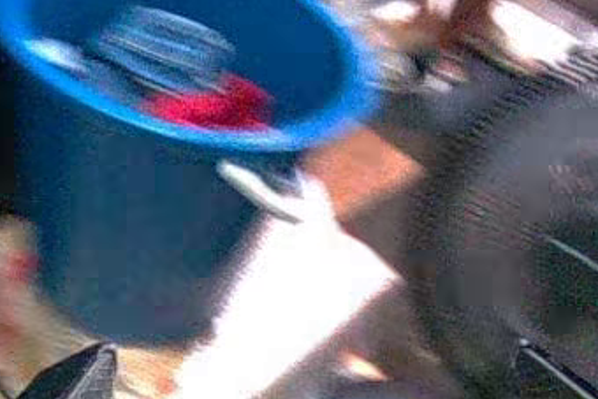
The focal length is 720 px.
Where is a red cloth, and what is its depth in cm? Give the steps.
Pixel: (241, 102)
Edge pixels: (146, 101), (269, 101)
Apparent size = 269 - 146 = 123 px
Real size: about 12.7 cm
Distance from the camera = focal length * real size / apparent size = 720 * 12.7 / 123 = 74.3 cm
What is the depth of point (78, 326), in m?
0.72
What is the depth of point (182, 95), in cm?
69.6
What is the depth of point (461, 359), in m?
0.69
